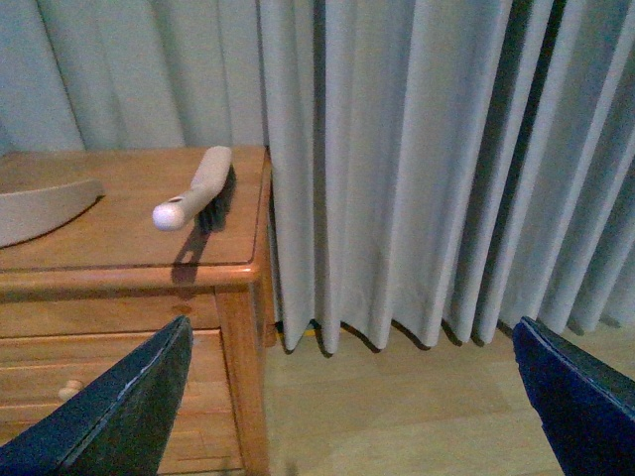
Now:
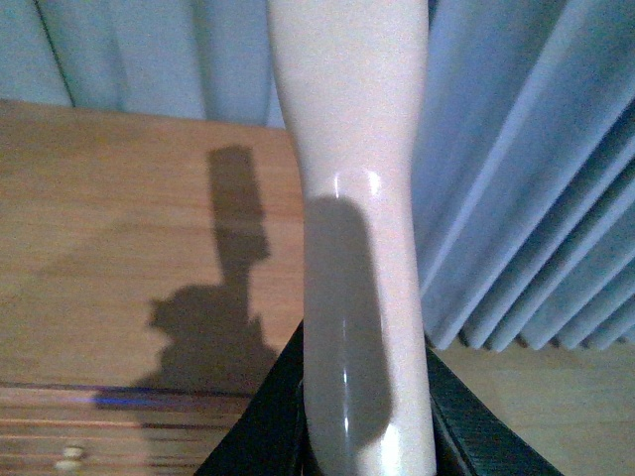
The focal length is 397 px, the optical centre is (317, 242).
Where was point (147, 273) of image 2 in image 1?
[129, 225]
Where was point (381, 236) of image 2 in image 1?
out of view
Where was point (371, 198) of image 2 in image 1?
out of view
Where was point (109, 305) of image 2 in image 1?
[99, 241]
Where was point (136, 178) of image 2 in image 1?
[128, 183]
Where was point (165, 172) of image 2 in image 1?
[151, 179]
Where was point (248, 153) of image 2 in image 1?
hidden
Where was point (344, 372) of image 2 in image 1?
out of view
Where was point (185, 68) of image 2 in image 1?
[166, 111]
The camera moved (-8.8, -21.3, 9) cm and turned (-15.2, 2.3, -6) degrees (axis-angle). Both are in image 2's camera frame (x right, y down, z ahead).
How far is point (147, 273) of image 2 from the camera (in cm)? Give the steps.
In image 1: (129, 225)
Lens distortion: small
Without the rotation = (129, 225) rotated by (15.2, -2.3, 6) degrees = (107, 92)
Shift in y = 92 - 273 = -181 px
Pixels from centre = 92 - 242 = -150 px
Depth = (focal length * move down - pixels from centre * move ahead) / shift = (397 * (-21.3) - (-150) * 9) / (-181) = (-8456.1 - (-1350)) / (-181) = -7106.1 / (-181) = 39.3 cm
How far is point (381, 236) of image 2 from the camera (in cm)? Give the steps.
In image 1: out of view, so can't triangulate
Depth ~ 7.4 cm
